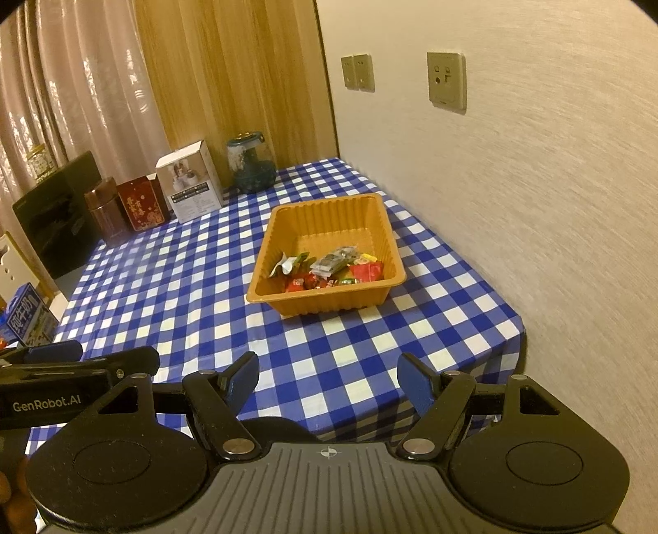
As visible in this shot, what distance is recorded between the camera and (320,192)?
0.76m

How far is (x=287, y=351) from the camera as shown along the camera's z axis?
1.340 feet

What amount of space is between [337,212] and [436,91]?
0.30 metres

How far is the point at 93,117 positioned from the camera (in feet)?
3.77

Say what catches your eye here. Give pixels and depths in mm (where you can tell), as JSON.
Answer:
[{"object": "blue carton", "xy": [29, 316]}, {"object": "orange plastic tray", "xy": [387, 230], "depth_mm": 474}]

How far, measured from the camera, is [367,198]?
0.57 metres

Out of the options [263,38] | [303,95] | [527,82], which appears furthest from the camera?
[303,95]

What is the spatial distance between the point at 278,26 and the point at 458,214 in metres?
0.73

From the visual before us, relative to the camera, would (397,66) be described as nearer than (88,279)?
Yes

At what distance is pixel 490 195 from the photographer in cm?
37.3

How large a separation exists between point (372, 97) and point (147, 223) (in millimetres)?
698

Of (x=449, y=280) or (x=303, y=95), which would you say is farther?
(x=303, y=95)

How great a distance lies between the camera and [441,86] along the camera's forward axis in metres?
0.36

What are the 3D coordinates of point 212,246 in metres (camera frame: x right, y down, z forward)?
(-0.257, -0.085, 0.658)

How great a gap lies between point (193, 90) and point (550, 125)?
0.85 metres

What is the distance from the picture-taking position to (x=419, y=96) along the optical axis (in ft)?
1.42

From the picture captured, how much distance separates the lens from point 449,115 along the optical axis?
385 mm

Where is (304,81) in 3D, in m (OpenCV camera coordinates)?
(-0.068, -0.604, 0.769)
